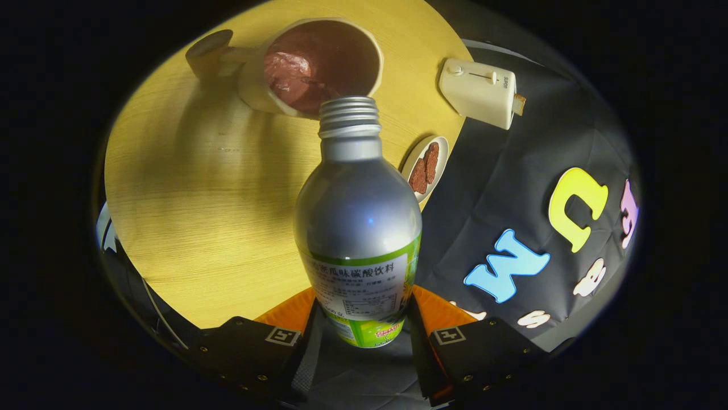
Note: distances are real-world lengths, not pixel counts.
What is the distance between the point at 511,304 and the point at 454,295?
292mm

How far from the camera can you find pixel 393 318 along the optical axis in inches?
4.01

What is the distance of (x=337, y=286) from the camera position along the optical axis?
0.080 metres

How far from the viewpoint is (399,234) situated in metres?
0.074

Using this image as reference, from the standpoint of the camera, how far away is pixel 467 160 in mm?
594

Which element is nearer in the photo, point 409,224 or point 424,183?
point 409,224

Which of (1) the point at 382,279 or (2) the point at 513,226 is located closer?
(1) the point at 382,279

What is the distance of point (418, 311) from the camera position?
0.097m

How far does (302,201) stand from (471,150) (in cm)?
69.6

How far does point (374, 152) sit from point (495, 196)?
2.162ft

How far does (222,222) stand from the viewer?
19.0 cm

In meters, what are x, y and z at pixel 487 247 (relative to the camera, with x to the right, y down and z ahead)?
(0.450, 0.152, 0.590)

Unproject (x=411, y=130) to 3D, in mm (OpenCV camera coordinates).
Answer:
(88, -191, 337)

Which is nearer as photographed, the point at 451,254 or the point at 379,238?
the point at 379,238

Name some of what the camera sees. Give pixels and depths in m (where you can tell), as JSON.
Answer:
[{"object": "round light-wood table", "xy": [193, 216]}, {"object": "green label", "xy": [368, 292], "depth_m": 0.081}, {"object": "cream toaster", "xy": [478, 91], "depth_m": 0.241}, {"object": "cup", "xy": [319, 65]}]

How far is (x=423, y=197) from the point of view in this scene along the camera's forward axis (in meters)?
0.532

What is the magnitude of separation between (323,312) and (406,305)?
2.30 inches

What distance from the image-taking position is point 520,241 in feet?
1.678
